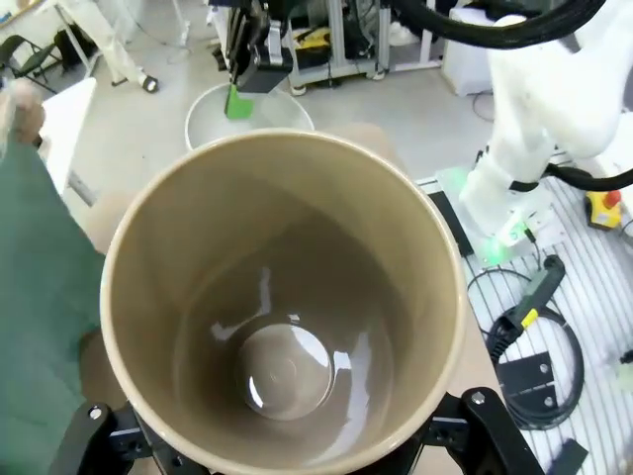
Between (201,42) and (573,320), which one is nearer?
(573,320)

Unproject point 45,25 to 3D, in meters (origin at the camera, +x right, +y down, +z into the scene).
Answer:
(-2.543, -2.114, 2.284)

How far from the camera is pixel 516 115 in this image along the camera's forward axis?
45.4cm

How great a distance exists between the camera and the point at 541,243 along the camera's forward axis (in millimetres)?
622

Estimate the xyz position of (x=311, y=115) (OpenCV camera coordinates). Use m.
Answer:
(0.011, -0.740, 1.962)

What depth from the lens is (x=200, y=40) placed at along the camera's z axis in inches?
101.42

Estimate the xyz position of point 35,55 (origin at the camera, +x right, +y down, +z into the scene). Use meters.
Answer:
(-2.437, -1.681, 2.186)

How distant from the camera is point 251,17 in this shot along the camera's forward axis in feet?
0.78

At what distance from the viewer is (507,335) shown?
0.54 metres

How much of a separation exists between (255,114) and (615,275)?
0.80 meters

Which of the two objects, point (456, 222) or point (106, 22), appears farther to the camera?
point (106, 22)

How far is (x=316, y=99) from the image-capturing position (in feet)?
6.63

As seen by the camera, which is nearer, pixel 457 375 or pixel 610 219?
pixel 457 375

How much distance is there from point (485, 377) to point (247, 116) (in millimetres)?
427

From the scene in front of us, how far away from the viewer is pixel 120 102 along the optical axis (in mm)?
2283

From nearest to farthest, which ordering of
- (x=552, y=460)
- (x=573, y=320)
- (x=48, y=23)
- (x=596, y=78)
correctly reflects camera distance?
(x=596, y=78), (x=552, y=460), (x=573, y=320), (x=48, y=23)

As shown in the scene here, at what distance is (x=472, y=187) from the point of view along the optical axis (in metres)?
0.64

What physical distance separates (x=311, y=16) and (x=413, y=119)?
3.172ft

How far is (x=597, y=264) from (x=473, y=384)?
19.02 inches

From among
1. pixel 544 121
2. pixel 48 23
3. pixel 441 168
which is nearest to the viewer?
pixel 544 121

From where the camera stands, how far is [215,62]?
235.6cm

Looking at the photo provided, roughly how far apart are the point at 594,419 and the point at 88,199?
1.39 metres

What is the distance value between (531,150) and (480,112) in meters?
1.67
